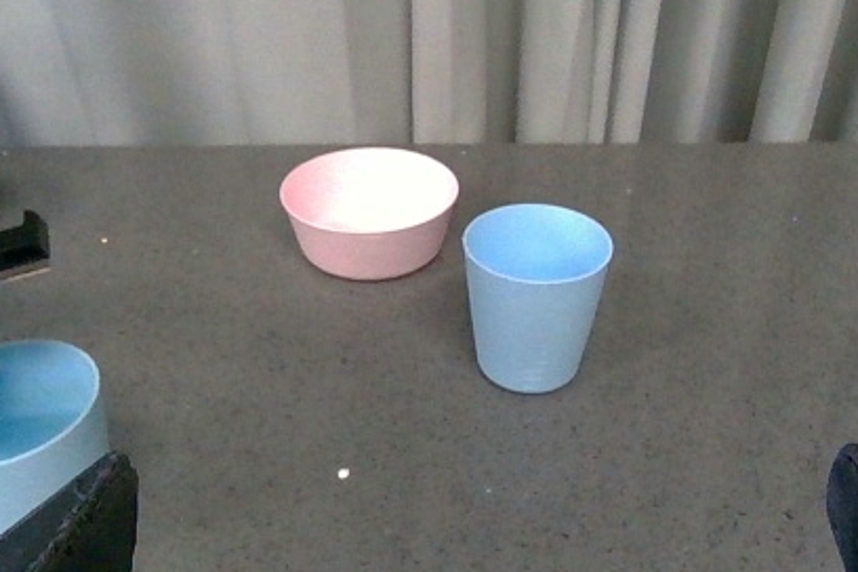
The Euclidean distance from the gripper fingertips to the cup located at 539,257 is 15.2 inches.
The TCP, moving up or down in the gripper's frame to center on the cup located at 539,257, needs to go 6.2 inches down.
